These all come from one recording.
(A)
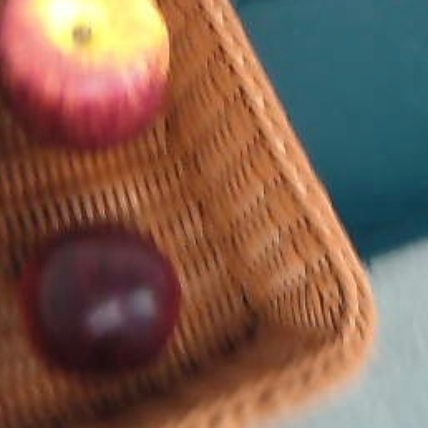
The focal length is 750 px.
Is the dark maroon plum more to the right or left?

Left.

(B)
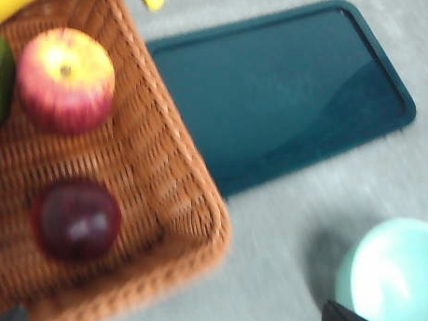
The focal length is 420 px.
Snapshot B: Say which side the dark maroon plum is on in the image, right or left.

Left.

